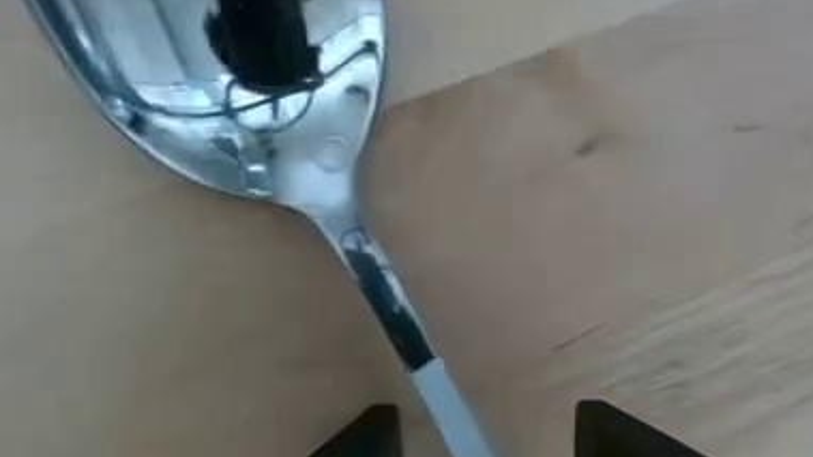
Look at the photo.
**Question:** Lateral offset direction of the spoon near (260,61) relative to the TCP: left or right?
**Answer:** left

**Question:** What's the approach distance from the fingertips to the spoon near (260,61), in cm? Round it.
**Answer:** 1 cm

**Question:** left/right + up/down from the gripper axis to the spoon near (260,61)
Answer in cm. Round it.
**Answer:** left: 3 cm / up: 5 cm

